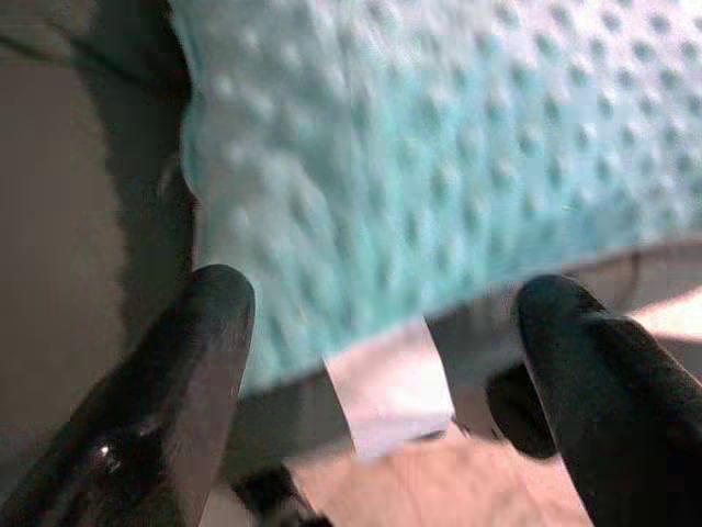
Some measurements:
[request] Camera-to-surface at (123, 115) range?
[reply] 21.1 centimeters
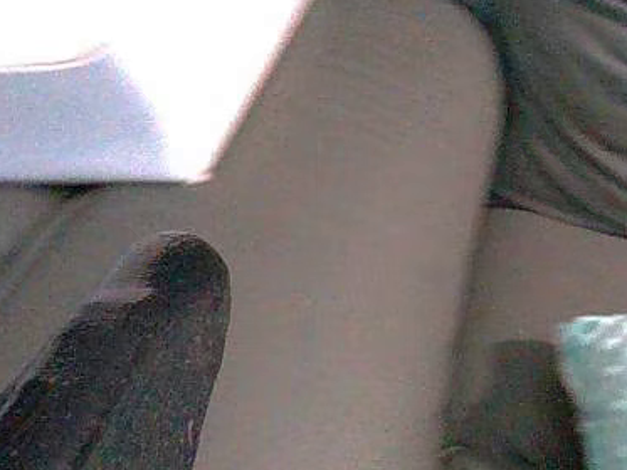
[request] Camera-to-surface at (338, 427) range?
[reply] 31.3 centimeters
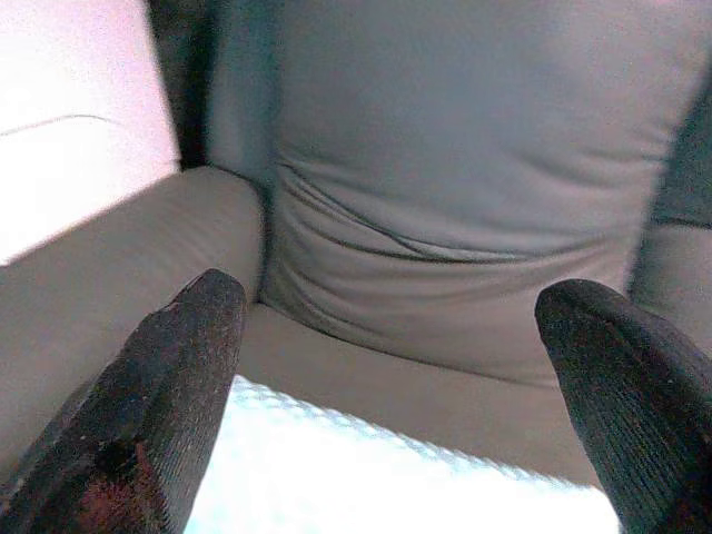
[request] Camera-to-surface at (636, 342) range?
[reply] 7.1 centimeters
